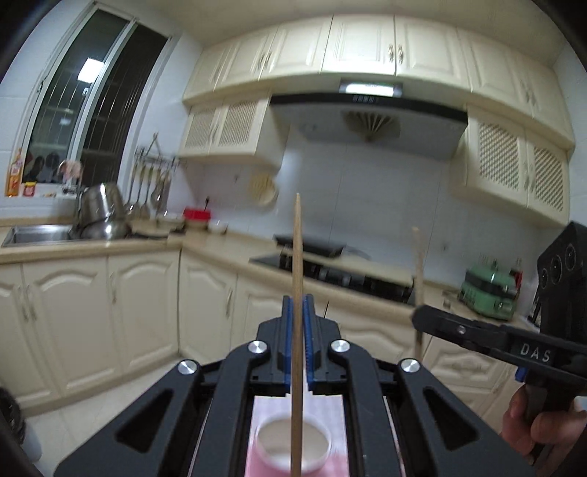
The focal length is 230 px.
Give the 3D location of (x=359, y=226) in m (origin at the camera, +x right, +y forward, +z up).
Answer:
(0.374, 1.288, 0.110)

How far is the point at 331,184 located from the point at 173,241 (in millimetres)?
968

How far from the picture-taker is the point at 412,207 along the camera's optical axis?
1.15 m

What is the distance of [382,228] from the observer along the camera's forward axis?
123.4 cm

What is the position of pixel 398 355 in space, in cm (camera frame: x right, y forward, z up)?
(36.9, 68.2, -39.3)

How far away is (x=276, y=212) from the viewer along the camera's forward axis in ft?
4.94

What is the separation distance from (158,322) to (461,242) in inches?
68.92

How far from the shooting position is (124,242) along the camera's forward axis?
80.5 cm

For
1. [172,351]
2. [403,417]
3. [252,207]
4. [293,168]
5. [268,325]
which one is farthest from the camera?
[252,207]

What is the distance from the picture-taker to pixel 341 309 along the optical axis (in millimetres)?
765

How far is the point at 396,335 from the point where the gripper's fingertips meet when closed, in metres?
0.71

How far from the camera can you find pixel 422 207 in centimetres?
112.8

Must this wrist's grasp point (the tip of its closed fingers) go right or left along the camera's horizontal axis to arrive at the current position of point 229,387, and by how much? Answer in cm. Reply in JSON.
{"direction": "left", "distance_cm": 2.1}

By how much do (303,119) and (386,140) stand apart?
49.0 cm

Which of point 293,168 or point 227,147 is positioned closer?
point 227,147

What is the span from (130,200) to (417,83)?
1.81 metres

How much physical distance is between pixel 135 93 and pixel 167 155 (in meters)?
0.59

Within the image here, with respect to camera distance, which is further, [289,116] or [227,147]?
[227,147]

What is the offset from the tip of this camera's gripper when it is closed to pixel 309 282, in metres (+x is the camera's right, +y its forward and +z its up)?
(0.053, 0.717, -0.104)

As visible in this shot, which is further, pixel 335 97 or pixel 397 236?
pixel 397 236

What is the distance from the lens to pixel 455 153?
2.989 feet

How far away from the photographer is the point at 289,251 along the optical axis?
3.268 feet

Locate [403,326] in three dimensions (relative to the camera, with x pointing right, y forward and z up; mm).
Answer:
(370, 675, -277)

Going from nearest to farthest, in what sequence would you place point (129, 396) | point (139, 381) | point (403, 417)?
point (403, 417), point (129, 396), point (139, 381)

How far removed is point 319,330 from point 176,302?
4.201ft

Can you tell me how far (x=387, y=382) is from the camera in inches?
2.50

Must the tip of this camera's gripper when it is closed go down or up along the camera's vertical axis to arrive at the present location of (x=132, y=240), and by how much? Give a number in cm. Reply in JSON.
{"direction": "up", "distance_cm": 5.9}
